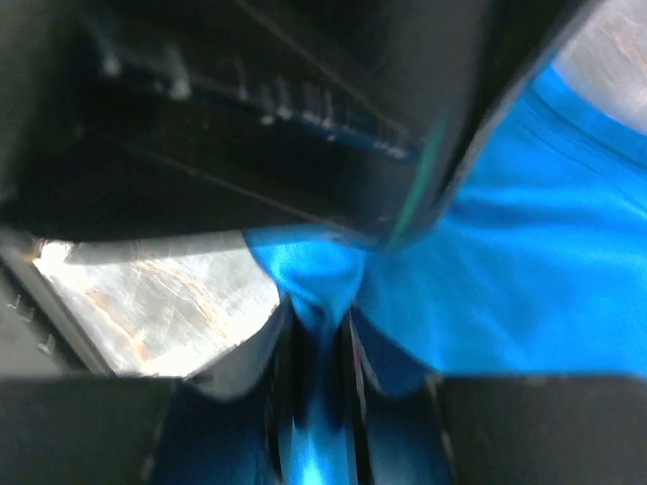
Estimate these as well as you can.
Operator: Compare the depth of pixel x=589, y=187 and pixel x=154, y=335. Which is farther? Answer in a sentence.
Robot: Pixel x=154, y=335 is deeper.
Operator: Compare the depth of pixel x=219, y=254 and pixel x=362, y=207. Which is farther? Answer in a sentence.
Robot: Pixel x=219, y=254 is deeper.
Operator: Compare the depth of pixel x=110, y=278 and pixel x=595, y=52. Which is farther? Answer in a sentence.
Robot: Pixel x=110, y=278 is deeper.
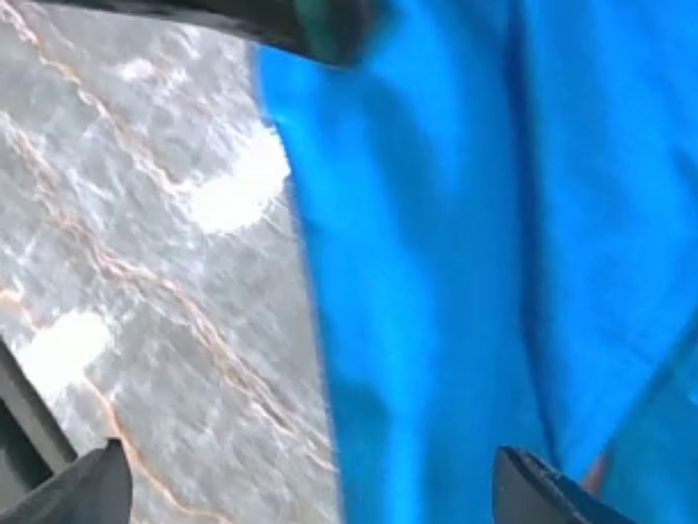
Operator: Compare the depth of pixel x=191, y=486 and pixel x=630, y=40. Which is farther? Answer in a sentence.
Robot: Pixel x=191, y=486 is deeper.
Operator: Compare the depth of pixel x=181, y=472 and pixel x=667, y=152. Which is farther? Answer in a sentence.
Robot: Pixel x=181, y=472 is deeper.
Operator: Compare the depth of pixel x=330, y=458 and pixel x=630, y=415. Which is farther? Answer in a sentence.
Robot: Pixel x=330, y=458 is deeper.
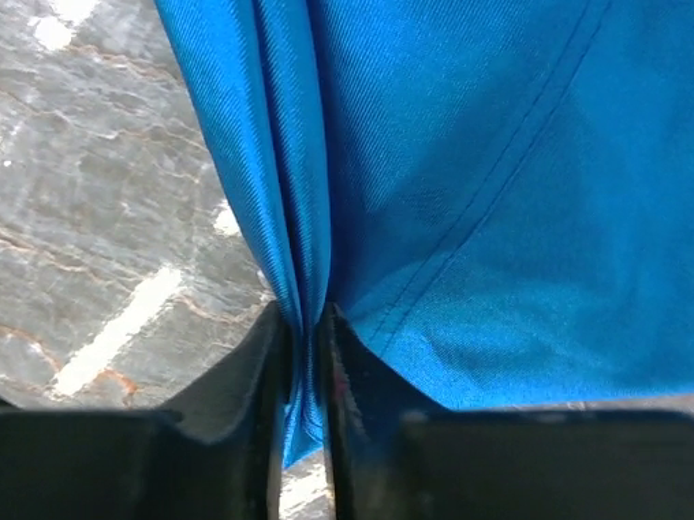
Operator: Compare the depth of pixel x=186, y=204 and pixel x=440, y=60. Which is farther? Answer in a sentence.
Robot: Pixel x=186, y=204 is deeper.
Operator: Compare the depth of pixel x=299, y=309 and pixel x=308, y=502. Which is farther? Answer in a sentence.
Robot: Pixel x=308, y=502 is deeper.
Operator: Compare the depth of pixel x=339, y=208 and pixel x=73, y=515. Which is farther? Answer in a sentence.
Robot: Pixel x=339, y=208 is deeper.
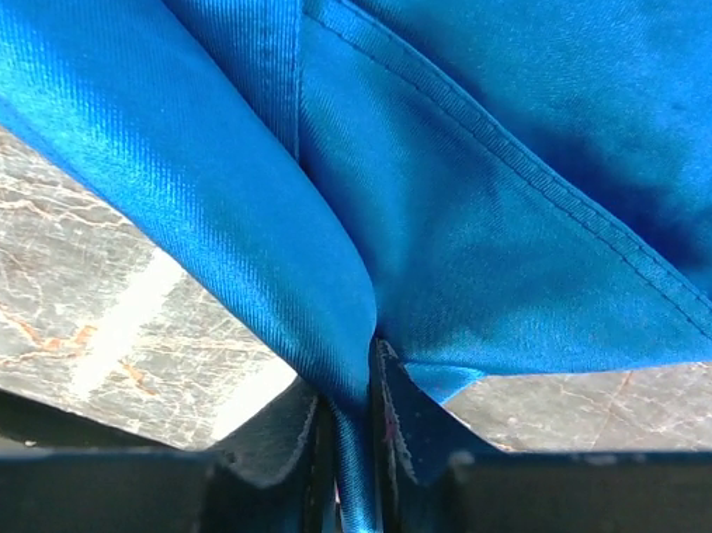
Operator: Compare the depth of pixel x=93, y=407 and pixel x=566, y=282. Which is farther? Answer in a sentence.
Robot: Pixel x=93, y=407 is deeper.
Operator: Compare the depth of pixel x=566, y=267 and pixel x=437, y=431. Which is farther? Answer in a sentence.
Robot: Pixel x=566, y=267 is deeper.
Operator: Compare the depth of pixel x=28, y=262 and pixel x=346, y=86. Which is farther? Answer in a sentence.
Robot: Pixel x=28, y=262 is deeper.
